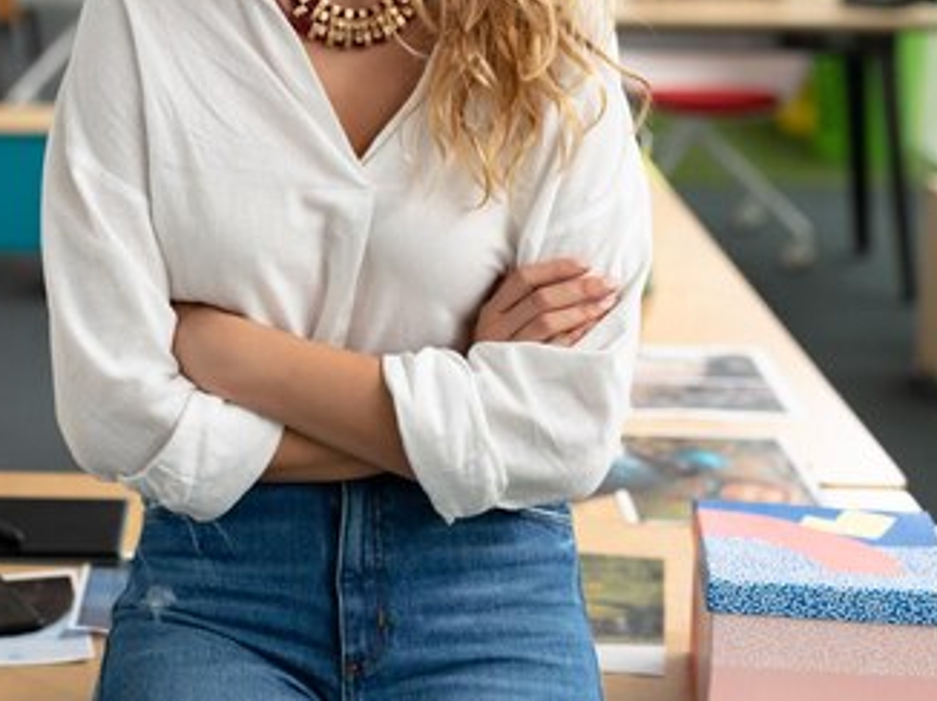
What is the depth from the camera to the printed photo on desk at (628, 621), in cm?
241.0
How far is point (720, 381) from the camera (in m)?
3.309
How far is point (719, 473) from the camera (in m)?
2.873
